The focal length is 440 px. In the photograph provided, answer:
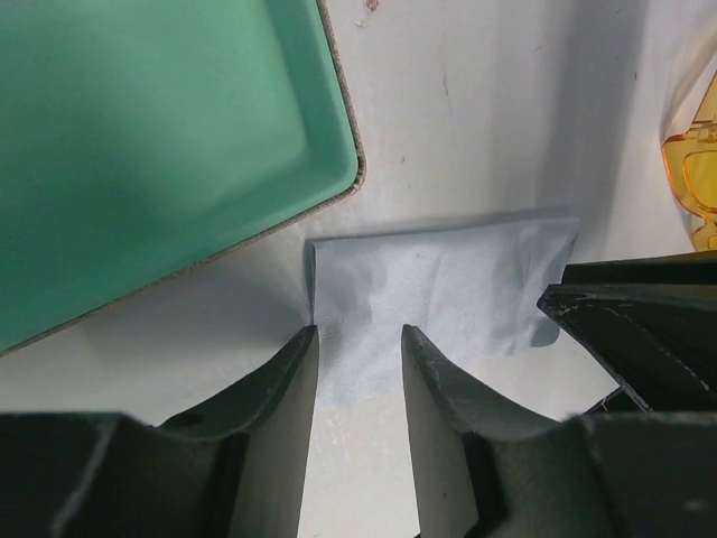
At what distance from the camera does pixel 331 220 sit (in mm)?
141

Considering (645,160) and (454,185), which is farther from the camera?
(645,160)

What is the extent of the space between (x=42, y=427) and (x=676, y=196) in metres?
0.309

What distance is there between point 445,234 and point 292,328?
68mm

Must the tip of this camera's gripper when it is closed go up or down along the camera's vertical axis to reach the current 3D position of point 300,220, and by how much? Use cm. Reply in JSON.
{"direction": "up", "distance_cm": 3.4}

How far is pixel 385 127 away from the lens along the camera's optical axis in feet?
0.458

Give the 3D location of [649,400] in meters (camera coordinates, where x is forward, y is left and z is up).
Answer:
(0.181, -0.120, -0.053)

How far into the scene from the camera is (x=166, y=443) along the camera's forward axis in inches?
1.68

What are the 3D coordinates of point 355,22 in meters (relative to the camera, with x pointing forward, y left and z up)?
(0.123, 0.002, 0.071)

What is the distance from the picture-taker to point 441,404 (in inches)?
3.20

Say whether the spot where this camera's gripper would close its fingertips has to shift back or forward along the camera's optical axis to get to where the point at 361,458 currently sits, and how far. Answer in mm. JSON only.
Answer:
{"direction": "forward", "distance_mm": 39}

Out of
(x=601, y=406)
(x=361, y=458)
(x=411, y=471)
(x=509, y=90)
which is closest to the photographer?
(x=509, y=90)

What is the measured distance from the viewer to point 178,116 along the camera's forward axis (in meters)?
0.108

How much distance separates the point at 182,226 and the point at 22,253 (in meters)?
0.035

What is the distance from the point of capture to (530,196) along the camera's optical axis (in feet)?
0.615

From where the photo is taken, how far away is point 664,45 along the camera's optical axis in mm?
201

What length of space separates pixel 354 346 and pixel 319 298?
0.027 metres

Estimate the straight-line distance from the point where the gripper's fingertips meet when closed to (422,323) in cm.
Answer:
3.9

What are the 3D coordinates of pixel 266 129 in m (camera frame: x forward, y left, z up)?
(0.120, 0.026, 0.039)

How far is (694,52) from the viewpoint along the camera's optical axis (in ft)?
0.705

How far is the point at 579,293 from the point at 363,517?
142 mm

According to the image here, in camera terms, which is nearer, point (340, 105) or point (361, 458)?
point (340, 105)

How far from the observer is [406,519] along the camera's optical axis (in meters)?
0.223

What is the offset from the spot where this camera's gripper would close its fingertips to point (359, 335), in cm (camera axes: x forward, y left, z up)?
(1.3, -0.1, -0.6)

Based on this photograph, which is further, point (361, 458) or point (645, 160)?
point (645, 160)

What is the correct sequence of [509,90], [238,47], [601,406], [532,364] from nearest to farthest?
[238,47]
[509,90]
[532,364]
[601,406]

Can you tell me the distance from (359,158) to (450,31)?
0.186 feet
